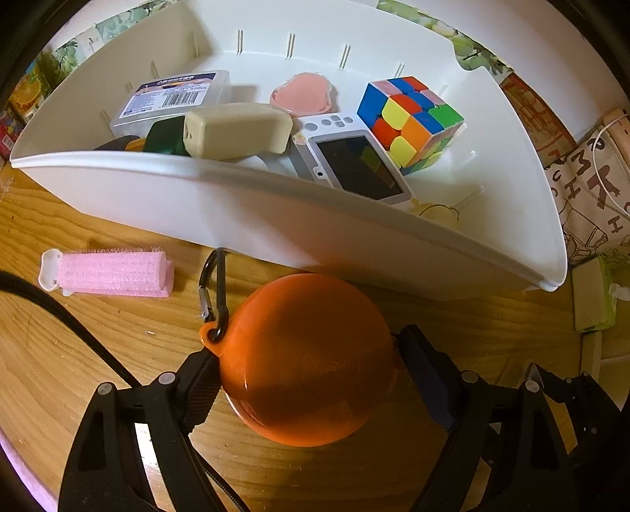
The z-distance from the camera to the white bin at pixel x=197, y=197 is 0.062 m.
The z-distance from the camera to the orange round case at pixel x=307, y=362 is 0.081 m.
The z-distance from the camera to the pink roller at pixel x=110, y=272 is 0.092 m.
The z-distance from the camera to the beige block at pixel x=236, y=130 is 0.102 m.
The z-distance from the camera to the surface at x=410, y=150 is 0.129 m.
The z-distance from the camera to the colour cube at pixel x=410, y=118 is 0.114 m.
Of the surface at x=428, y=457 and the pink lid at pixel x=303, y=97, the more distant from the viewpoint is the pink lid at pixel x=303, y=97.
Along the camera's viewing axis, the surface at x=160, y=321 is 0.111 m out.
